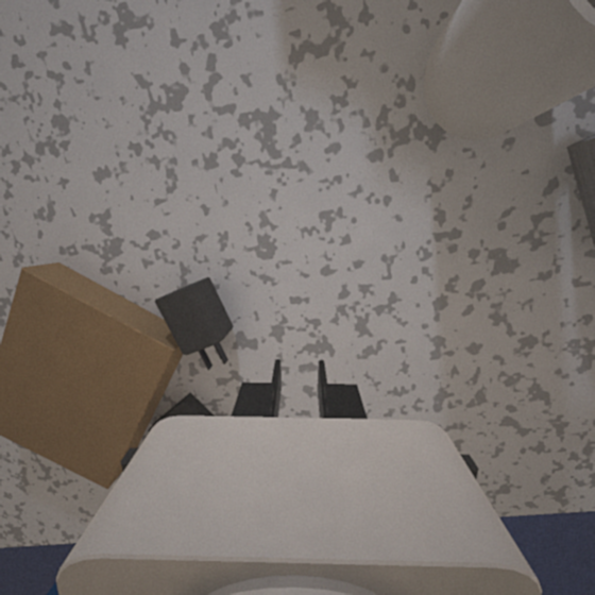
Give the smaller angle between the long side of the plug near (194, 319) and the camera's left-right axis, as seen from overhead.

67°

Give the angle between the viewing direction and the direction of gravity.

15°

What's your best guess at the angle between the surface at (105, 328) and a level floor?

0°

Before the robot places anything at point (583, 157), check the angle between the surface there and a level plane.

90°

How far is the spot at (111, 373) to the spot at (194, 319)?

8.1cm

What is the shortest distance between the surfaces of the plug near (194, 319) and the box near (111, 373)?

0.4cm

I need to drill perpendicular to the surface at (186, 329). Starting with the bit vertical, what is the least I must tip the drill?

0°

